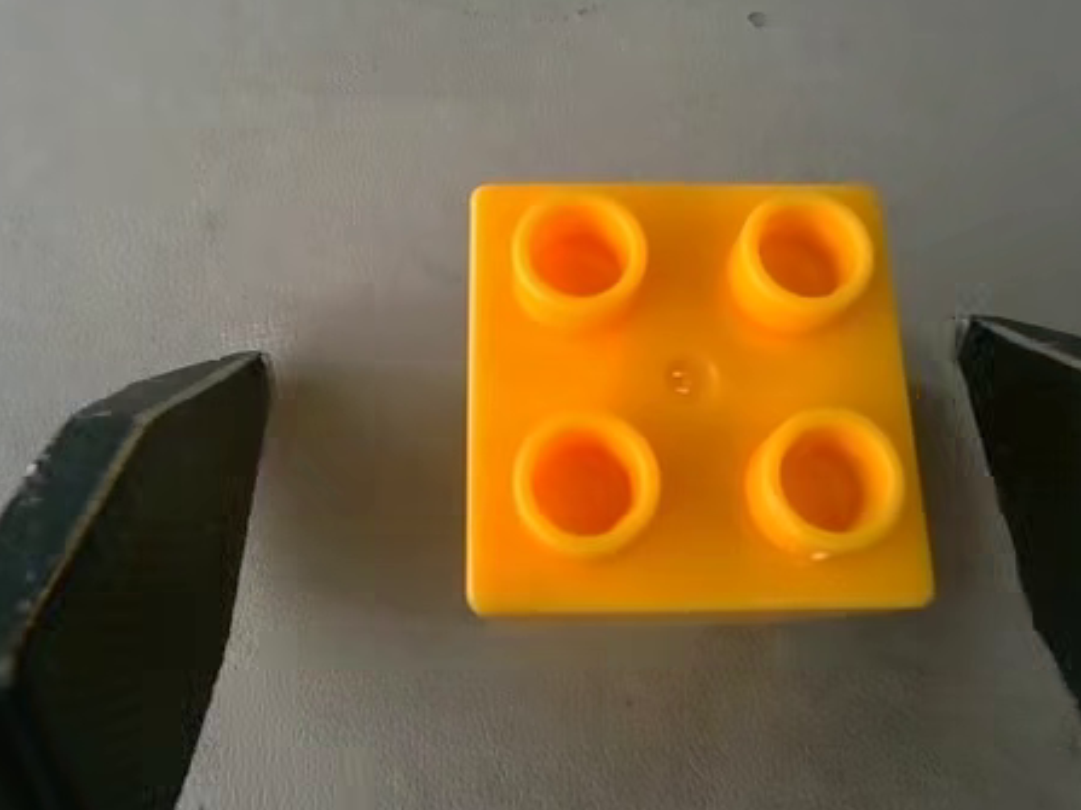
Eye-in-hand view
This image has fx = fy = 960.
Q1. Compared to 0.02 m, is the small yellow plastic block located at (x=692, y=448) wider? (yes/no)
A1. yes

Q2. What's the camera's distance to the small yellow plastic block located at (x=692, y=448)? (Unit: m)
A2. The small yellow plastic block located at (x=692, y=448) sits about 0.079 m away.

